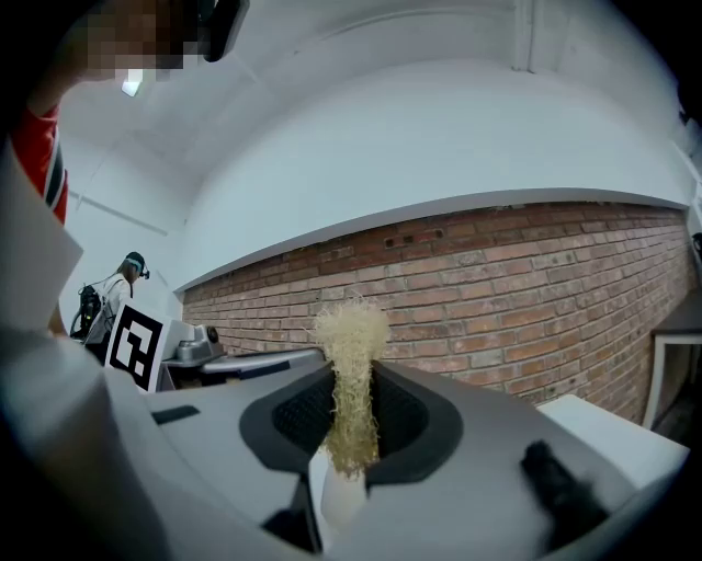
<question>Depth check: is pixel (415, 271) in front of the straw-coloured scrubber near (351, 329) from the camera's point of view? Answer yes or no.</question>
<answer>no</answer>
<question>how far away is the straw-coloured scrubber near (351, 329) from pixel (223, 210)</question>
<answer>approximately 151.5 centimetres</answer>
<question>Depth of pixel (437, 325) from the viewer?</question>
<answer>approximately 52.2 centimetres</answer>
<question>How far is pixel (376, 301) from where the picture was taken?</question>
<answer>approximately 61.9 centimetres</answer>
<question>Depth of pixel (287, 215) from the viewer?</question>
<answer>approximately 70.7 centimetres</answer>
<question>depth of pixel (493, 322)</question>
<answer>approximately 45.2 centimetres</answer>
